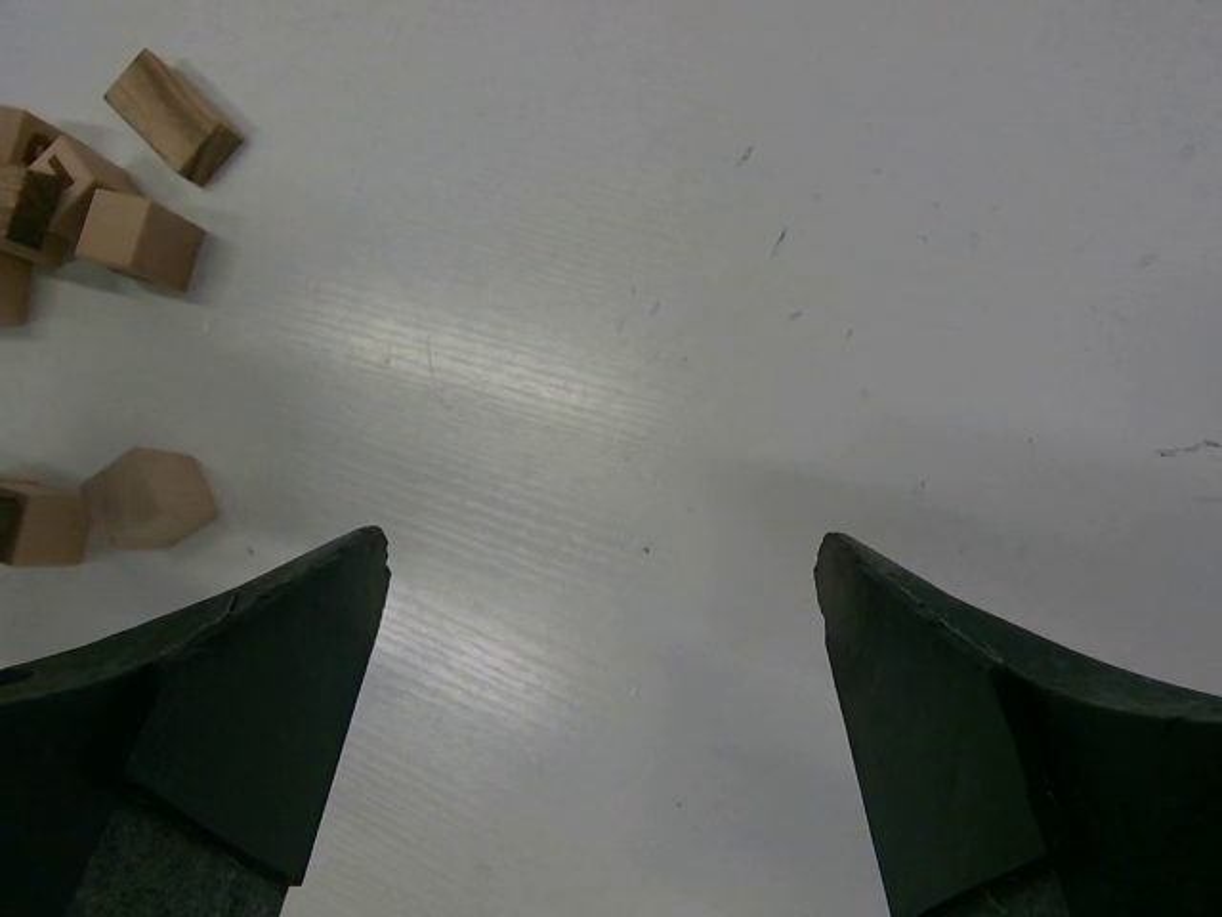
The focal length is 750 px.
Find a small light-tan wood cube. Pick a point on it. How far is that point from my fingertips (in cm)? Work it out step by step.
Where the fingertips would meet: at (599, 547), depth: about 14.9 cm
Small light-tan wood cube: at (149, 497), depth: about 28.3 cm
Forward = object depth - fingertip depth = 28.3 - 14.9 = 13.4 cm
Right of the fingertips: about -17.6 cm
Down from the fingertips: about -0.2 cm
Total distance = sqrt(forward^2 + right^2 + down^2) = sqrt(13.4^2 + (-17.6)^2 + (-0.2)^2) = 22.1 cm
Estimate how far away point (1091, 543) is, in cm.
23.9
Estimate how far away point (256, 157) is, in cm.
32.5
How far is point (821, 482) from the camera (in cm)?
25.8
